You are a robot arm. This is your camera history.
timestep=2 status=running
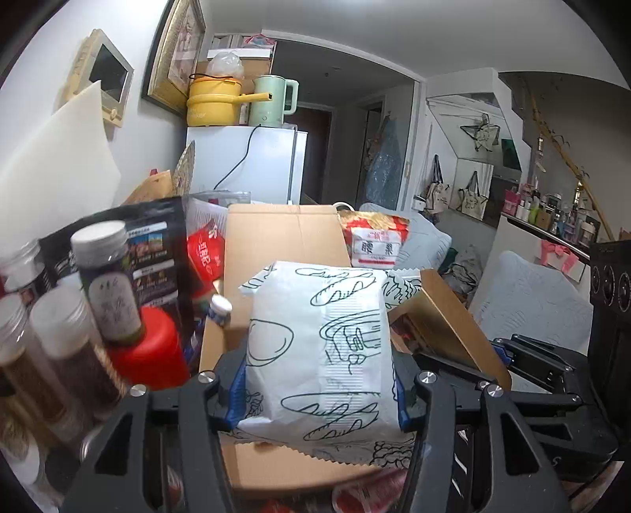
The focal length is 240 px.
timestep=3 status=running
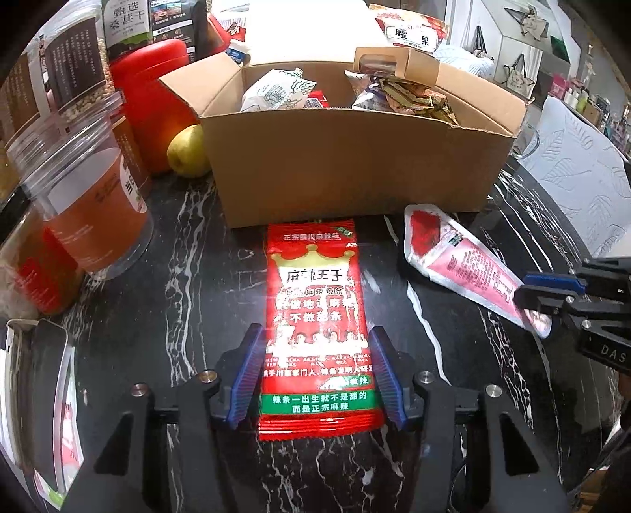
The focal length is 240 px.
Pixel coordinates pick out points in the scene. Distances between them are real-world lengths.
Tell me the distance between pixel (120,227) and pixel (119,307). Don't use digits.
Six centimetres
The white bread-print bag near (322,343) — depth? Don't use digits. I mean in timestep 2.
Eight centimetres
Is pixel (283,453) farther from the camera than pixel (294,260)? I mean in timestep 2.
No
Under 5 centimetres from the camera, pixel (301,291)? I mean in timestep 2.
No
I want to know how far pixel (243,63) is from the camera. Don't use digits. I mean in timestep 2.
Eighty-one centimetres
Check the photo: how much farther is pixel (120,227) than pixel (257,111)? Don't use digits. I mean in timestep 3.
Three centimetres
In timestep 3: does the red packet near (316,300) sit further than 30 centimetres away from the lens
No
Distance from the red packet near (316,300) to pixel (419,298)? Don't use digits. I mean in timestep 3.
Seven centimetres
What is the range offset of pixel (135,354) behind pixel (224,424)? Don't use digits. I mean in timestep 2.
Twelve centimetres
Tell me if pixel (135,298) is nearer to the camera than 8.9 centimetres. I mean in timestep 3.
No
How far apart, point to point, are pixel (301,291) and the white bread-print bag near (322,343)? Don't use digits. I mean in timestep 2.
Two centimetres
